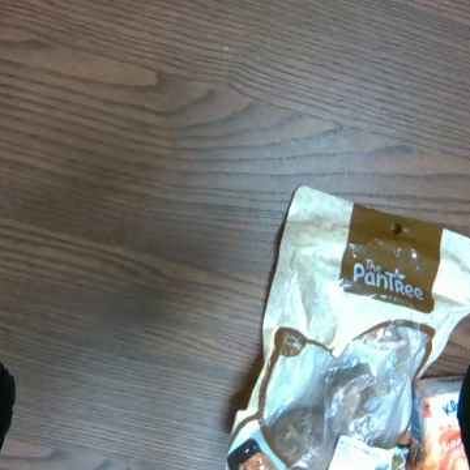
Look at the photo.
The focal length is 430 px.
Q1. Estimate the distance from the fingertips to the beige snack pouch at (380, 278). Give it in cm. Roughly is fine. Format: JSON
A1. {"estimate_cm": 22}

